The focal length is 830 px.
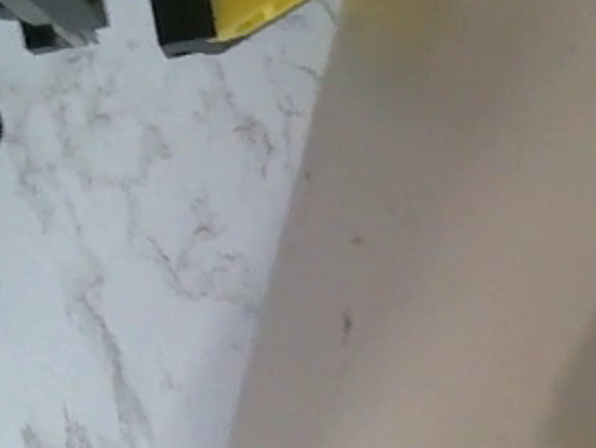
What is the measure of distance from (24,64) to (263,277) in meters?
0.238

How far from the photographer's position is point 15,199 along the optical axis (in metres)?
0.451

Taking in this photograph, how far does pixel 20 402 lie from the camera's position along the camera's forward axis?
43.5 centimetres

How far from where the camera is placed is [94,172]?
0.381 m

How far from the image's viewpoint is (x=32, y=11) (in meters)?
0.161

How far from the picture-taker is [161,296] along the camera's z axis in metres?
0.329

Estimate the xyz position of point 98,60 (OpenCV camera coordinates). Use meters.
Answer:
(-0.087, -0.071, 0.382)

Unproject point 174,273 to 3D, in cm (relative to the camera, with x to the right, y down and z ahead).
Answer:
(-4.7, 2.0, 32.1)

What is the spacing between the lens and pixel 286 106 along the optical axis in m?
0.271

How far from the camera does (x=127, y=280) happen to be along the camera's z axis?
0.352 m

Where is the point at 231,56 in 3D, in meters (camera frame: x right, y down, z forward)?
(-0.023, -0.058, 0.300)

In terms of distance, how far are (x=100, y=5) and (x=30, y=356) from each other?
0.295 metres

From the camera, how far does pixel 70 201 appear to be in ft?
1.304

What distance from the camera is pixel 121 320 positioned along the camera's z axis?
353 millimetres

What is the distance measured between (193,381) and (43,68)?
201 mm
